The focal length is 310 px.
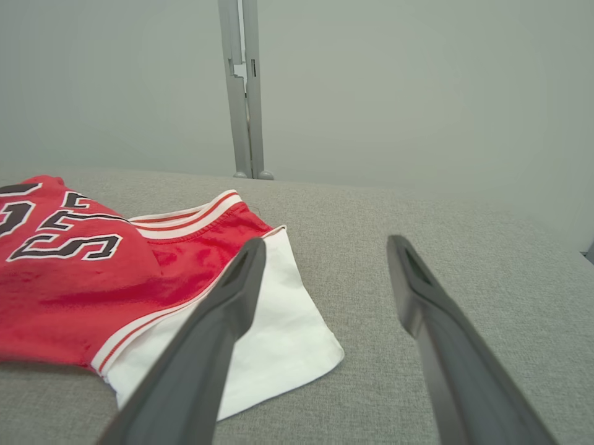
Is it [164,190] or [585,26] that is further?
[585,26]

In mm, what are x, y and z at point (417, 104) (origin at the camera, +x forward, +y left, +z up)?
(674, -273, 267)

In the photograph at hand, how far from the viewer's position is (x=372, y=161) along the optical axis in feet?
2.490

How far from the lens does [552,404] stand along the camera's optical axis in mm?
187

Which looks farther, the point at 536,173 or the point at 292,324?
the point at 536,173

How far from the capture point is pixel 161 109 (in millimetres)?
750

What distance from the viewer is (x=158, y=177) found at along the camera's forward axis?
0.470 meters

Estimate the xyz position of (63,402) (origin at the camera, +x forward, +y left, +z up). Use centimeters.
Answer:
(18.8, 14.2, -11.0)

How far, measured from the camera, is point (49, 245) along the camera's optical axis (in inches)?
8.79

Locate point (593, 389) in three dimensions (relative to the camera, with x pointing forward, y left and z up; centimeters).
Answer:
(19.5, -20.9, -11.8)

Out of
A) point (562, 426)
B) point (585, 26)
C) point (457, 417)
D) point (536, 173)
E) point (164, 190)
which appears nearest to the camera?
point (457, 417)

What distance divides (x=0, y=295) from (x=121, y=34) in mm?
679

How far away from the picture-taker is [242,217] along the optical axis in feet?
0.940

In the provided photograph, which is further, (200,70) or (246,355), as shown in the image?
(200,70)

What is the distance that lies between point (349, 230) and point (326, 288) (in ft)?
0.325

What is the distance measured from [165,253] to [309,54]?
568 millimetres

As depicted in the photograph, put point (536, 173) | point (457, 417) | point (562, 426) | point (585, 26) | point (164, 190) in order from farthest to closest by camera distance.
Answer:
point (536, 173), point (585, 26), point (164, 190), point (562, 426), point (457, 417)

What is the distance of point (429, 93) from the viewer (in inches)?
25.91

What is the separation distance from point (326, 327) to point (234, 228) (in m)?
0.125

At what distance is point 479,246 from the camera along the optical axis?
330 millimetres

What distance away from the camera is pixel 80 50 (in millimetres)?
700

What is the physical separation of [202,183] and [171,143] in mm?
408

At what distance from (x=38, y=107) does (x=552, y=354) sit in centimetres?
109.6
